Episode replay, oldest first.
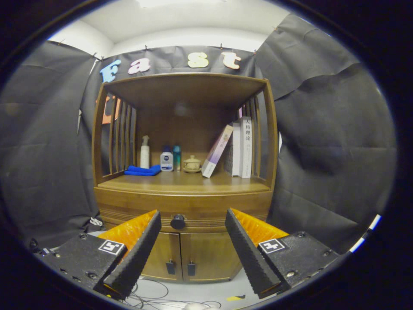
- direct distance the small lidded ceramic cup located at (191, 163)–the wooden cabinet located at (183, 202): 11 in
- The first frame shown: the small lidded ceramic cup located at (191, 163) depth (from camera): 24 in
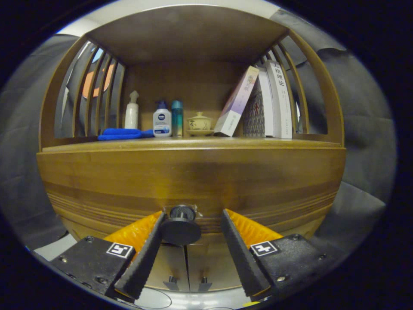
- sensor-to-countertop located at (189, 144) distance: 5 in
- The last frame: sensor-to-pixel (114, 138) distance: 12 in
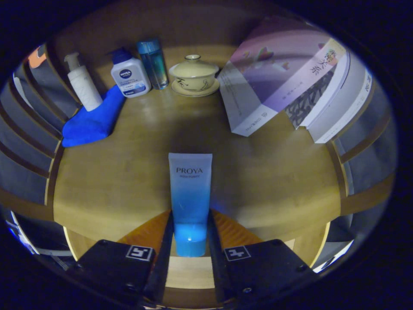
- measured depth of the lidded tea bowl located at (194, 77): 7 in
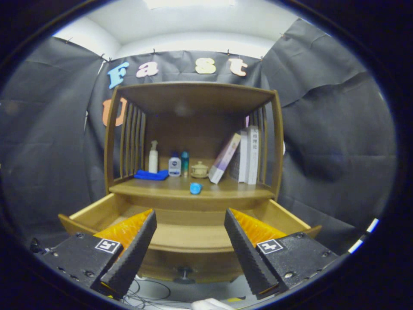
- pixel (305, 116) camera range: 28 in
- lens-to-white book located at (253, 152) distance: 20 in
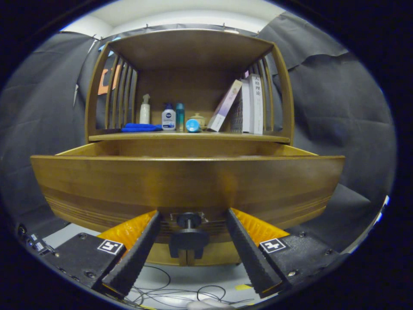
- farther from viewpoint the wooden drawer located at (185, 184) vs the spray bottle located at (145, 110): the spray bottle
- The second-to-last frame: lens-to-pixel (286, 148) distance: 37 in
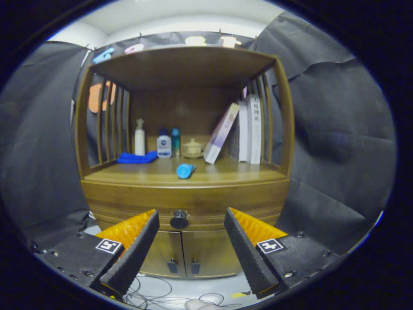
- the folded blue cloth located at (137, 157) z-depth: 19 in
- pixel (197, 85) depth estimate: 19 in
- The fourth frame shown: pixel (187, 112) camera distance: 26 in
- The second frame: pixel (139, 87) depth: 16 in
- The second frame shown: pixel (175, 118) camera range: 17 in
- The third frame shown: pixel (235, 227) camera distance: 4 in
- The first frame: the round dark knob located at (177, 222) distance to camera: 11 in
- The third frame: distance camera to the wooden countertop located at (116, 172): 6 in
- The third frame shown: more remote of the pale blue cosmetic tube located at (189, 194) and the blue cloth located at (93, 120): the blue cloth
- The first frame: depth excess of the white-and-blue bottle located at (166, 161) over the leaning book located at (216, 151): 5 in
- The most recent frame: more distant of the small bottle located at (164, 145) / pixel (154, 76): the small bottle located at (164, 145)
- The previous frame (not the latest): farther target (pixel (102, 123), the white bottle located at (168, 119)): pixel (102, 123)
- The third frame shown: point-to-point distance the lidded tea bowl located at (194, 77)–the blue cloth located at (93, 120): 8 in
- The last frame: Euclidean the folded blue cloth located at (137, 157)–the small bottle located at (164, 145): 5 in
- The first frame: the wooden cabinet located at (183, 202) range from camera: 13 in
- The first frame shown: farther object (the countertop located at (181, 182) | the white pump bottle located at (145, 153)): the white pump bottle
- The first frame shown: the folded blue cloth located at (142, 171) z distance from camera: 20 in
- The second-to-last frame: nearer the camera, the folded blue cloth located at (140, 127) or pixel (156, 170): pixel (156, 170)
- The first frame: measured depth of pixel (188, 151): 27 in
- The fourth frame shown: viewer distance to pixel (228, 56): 47 in
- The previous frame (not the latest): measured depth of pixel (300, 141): 30 in
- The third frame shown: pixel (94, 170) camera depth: 6 in
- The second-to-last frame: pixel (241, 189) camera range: 5 in
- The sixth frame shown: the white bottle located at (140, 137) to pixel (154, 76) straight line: 11 in
